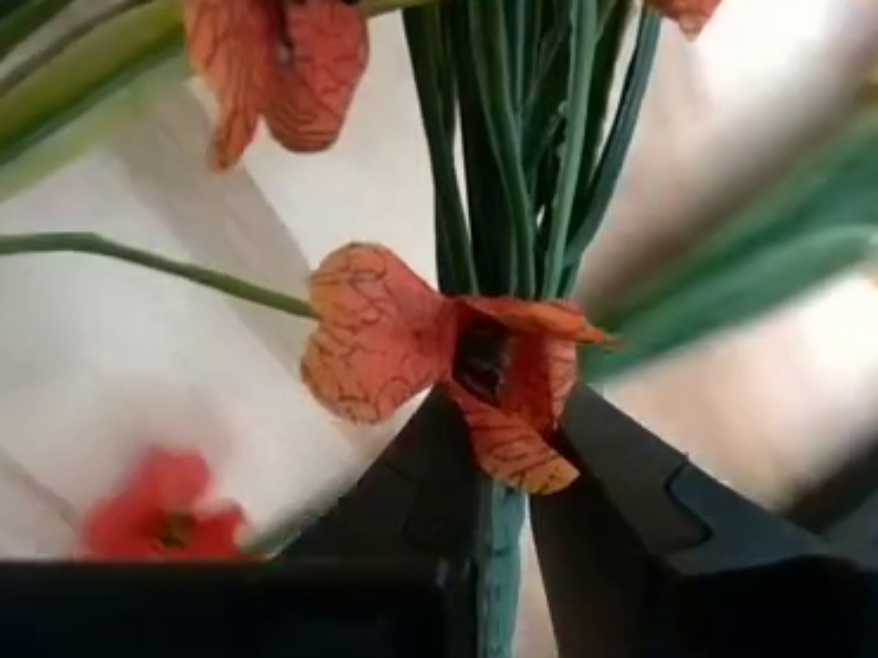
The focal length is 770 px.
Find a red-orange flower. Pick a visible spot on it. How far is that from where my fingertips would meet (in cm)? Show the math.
Where the fingertips would meet: at (523, 400), depth ≈ 10.9 cm
Red-orange flower: at (401, 339), depth ≈ 8.9 cm
Ahead = object depth - fingertip depth = 8.9 - 10.9 = -2.0 cm
Right of the fingertips ≈ -1.6 cm
Down from the fingertips ≈ -1.0 cm
Straight-line distance = sqrt(ahead^2 + right^2 + down^2) = sqrt((-2.0)^2 + (-1.6)^2 + (-1.0)^2) = 2.7 cm
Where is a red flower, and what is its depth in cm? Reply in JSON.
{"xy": [150, 524], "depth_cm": 17.3}
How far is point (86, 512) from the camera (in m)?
0.169
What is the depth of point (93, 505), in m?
0.168
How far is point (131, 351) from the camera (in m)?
0.159
